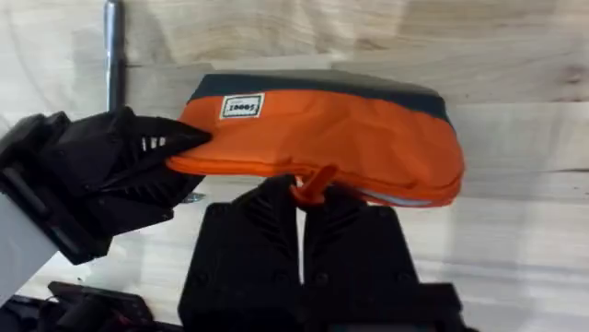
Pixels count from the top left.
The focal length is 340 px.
Pick the nearer of the spot at (152, 41) and the spot at (350, 290). Answer in JSON. Answer: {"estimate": "spot at (350, 290)"}
The spot at (142, 151) is how far from the camera in centimeters? Answer in JSON. Answer: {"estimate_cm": 23.3}
Find the bag and give the pixel. Answer in JSON. Answer: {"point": [321, 138]}
Locate a silver pen and estimate the distance from the camera (centimeters). Answer in JSON. Answer: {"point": [113, 46], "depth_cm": 30.1}
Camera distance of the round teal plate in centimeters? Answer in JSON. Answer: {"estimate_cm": null}
